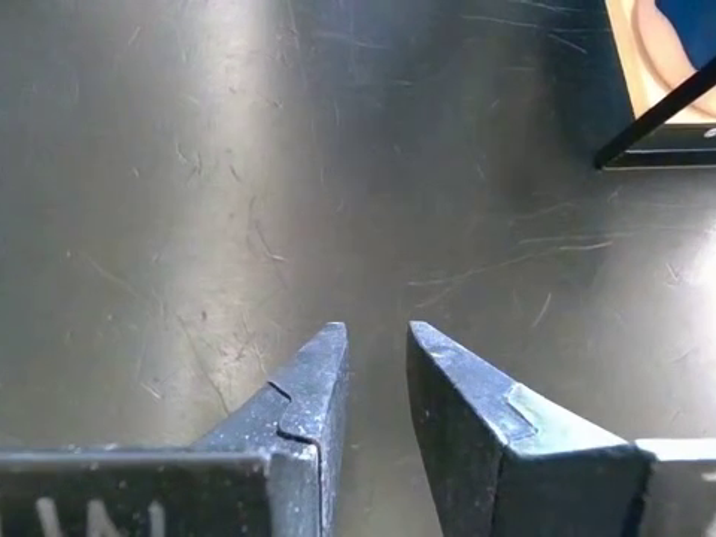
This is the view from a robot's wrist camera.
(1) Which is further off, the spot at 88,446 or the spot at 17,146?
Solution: the spot at 17,146
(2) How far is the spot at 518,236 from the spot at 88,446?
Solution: I get 23.2 cm.
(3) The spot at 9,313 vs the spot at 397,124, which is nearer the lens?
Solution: The spot at 9,313 is nearer the lens.
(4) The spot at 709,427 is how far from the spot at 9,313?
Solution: It comes to 34.4 cm.
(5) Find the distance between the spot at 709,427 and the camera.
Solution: About 24.3 cm from the camera.
